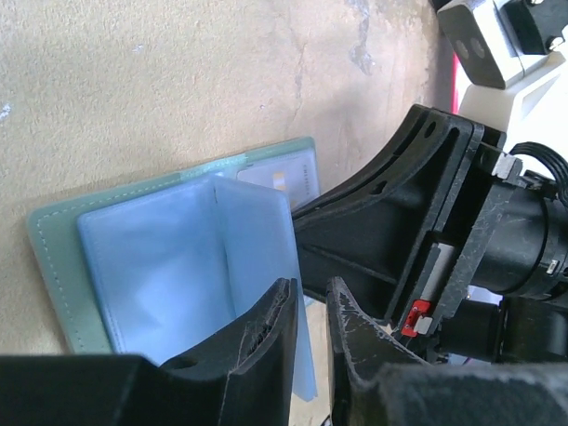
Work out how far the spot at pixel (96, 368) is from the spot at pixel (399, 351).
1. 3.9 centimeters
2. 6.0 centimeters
2.
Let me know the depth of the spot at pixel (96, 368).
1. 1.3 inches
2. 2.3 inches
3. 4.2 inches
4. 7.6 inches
1.
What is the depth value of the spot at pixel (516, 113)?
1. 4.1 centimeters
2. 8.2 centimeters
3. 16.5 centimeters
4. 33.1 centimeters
3.
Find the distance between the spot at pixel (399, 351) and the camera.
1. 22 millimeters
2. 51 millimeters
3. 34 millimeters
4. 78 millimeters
4.
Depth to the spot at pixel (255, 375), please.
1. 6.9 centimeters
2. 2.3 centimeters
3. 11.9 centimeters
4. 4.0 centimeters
1.
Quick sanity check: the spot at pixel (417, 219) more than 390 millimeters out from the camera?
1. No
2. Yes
1.
